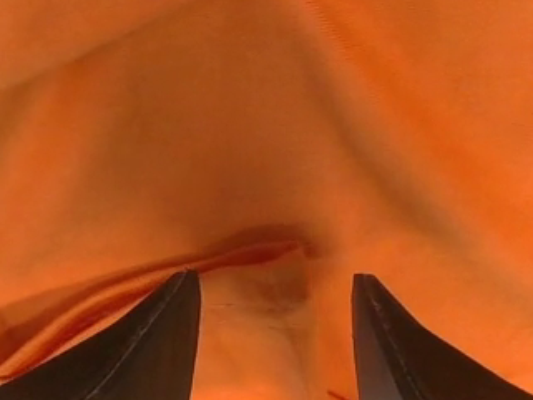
Operator: To center the gripper on the fabric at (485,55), go left or right?
Robot: right
Operator: Going 1 centimeter along the direction the fingers point: short of the fabric still? Answer yes or no.
Robot: Yes.
